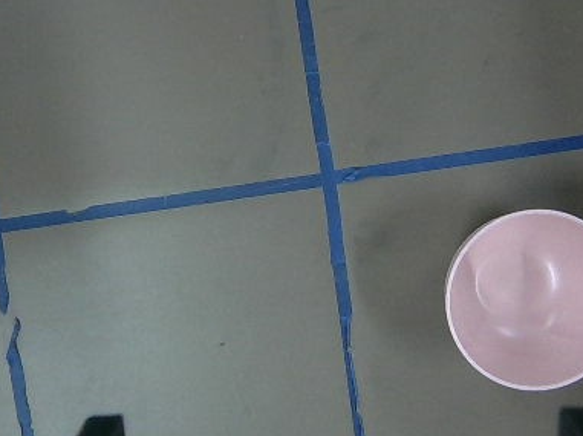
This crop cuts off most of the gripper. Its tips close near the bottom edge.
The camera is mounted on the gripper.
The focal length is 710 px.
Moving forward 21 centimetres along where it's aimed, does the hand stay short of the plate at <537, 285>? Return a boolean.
True
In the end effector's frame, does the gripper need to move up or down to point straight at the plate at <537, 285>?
Down
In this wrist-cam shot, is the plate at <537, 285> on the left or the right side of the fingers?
Right
